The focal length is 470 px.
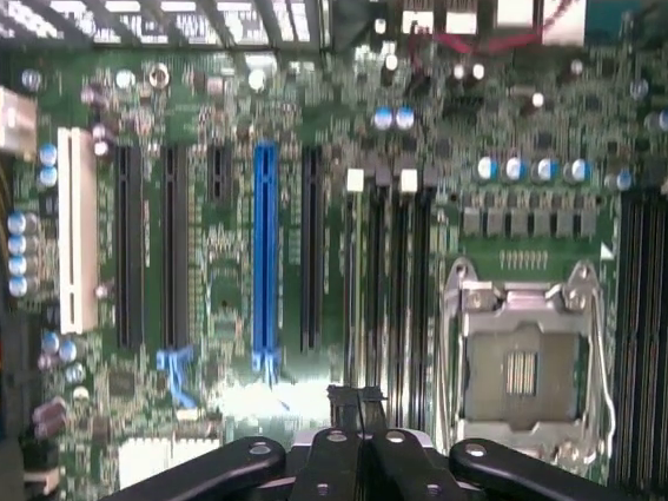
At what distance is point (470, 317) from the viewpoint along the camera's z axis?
20.4 cm

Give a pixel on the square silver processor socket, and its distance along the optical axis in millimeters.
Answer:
[521, 368], 209 millimeters

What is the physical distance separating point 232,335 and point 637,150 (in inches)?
7.99

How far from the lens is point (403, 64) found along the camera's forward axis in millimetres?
206

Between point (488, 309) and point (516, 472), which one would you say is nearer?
point (516, 472)

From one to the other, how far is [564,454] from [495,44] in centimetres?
18.6

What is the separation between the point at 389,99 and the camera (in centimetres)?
20.8

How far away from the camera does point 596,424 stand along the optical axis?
0.687ft

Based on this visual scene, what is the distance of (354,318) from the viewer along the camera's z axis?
0.21 m

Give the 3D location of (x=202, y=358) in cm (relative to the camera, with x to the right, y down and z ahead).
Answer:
(-6.0, 5.0, 21.2)

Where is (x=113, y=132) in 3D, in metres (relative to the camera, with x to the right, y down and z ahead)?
(-0.098, -0.053, 0.207)

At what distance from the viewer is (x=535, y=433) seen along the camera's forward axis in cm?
20.8

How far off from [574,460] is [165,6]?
255 millimetres

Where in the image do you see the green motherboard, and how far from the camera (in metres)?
(232, 263), 0.211 metres

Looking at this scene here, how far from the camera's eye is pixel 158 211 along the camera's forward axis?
0.688 ft

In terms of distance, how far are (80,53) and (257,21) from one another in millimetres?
88

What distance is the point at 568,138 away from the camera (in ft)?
0.68

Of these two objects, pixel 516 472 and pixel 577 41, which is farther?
pixel 577 41

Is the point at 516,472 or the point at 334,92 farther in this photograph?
the point at 334,92
